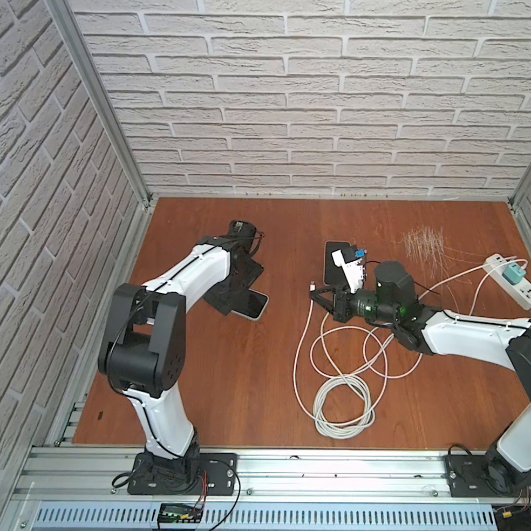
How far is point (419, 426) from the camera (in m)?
0.817
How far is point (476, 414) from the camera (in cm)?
83.4
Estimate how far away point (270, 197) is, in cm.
125.3
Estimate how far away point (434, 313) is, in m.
0.681
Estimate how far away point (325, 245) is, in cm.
110.2
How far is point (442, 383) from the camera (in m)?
0.874
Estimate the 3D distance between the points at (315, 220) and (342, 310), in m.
0.465
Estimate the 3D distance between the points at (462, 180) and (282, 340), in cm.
74.5
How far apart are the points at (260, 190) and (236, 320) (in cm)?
45.7
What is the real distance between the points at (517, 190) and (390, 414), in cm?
81.2
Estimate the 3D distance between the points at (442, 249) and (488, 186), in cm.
30.1
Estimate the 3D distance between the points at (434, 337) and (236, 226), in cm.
43.0
